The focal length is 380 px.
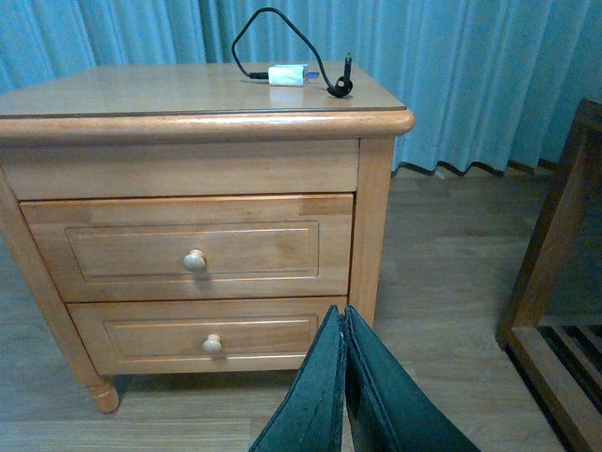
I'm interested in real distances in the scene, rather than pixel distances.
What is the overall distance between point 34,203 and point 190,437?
1.372 feet

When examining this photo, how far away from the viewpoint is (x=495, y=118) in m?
1.42

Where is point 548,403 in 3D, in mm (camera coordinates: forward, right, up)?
(587, 392, -273)

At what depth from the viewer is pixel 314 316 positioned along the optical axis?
51.5 centimetres

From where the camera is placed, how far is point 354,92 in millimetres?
435

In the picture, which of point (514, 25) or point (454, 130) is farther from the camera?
point (454, 130)

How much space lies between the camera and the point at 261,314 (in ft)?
1.66

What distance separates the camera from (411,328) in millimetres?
780

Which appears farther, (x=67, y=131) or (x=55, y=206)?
(x=55, y=206)

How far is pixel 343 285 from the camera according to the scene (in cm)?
48.4

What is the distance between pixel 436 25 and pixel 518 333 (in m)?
1.05

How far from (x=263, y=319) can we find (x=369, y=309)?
0.14m

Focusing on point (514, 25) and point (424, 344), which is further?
point (514, 25)

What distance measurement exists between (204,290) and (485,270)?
0.75 m

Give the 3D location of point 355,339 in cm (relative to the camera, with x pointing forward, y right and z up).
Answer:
(8.3, 1.2, -2.4)

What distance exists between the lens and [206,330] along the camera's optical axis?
20.47 inches

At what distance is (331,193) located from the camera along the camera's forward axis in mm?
421
